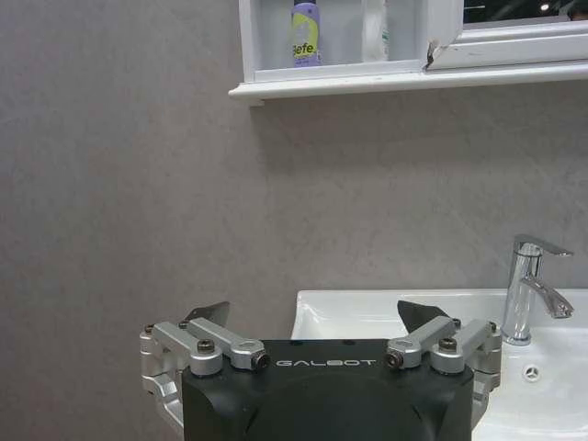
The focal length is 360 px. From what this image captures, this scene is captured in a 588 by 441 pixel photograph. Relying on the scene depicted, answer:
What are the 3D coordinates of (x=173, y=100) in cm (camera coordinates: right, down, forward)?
(-23.1, -23.6, 68.6)

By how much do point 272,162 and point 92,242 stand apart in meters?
0.43

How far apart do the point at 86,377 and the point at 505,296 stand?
0.94m

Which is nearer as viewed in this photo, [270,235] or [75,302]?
[270,235]

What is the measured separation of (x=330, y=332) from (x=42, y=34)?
78.6 centimetres

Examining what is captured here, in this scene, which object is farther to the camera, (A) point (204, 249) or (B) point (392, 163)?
(A) point (204, 249)

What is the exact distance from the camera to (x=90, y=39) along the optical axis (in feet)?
2.22

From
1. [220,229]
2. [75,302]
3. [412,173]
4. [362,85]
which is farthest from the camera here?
[75,302]

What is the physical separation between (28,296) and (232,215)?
1.718 ft

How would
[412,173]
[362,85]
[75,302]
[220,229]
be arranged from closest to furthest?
[362,85] < [412,173] < [220,229] < [75,302]

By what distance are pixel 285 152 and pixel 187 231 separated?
258 millimetres

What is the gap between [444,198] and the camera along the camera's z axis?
2.194ft

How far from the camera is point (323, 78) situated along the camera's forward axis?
549 mm

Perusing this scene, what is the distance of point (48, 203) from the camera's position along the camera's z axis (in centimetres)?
76.2

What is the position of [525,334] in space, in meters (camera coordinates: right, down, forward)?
(0.404, 0.192, 0.627)

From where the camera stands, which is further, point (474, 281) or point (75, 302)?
point (75, 302)

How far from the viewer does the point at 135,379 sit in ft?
2.75

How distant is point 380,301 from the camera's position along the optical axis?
69.8cm

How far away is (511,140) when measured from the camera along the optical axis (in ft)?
2.08

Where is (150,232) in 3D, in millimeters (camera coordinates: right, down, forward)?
(-300, 16, 751)

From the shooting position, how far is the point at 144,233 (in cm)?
75.3

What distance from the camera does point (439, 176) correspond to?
66.1cm

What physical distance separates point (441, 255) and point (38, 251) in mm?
851
